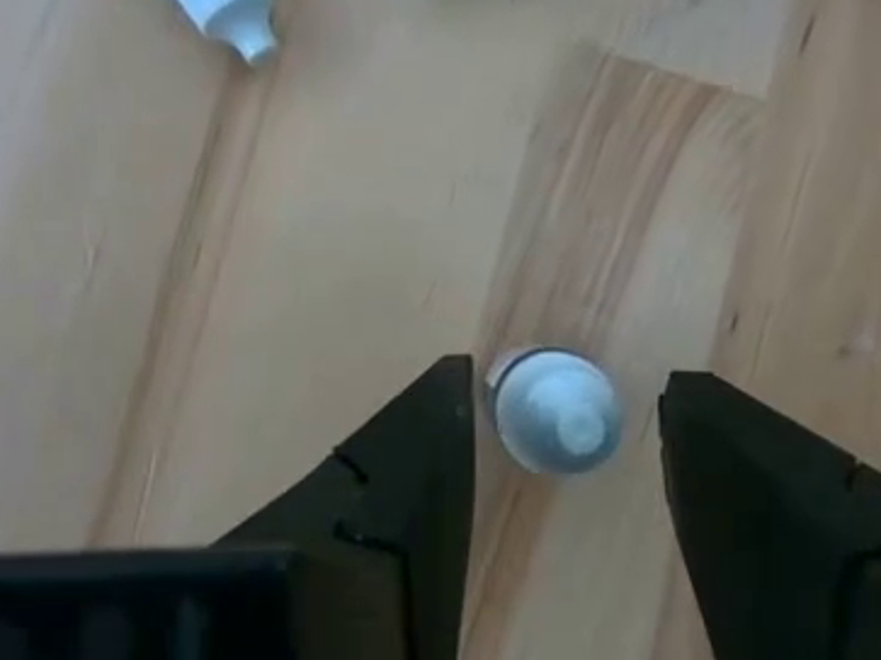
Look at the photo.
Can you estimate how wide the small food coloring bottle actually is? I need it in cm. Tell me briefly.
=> The real width of the small food coloring bottle is roughly 2 cm.
